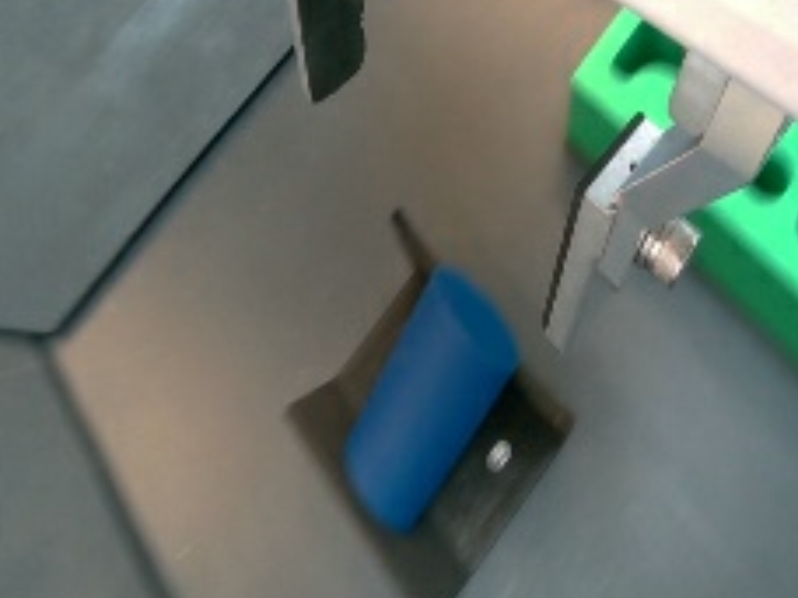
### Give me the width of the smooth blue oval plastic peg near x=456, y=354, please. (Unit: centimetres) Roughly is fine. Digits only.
5

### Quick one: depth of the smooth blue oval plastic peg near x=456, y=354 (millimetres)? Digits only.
249

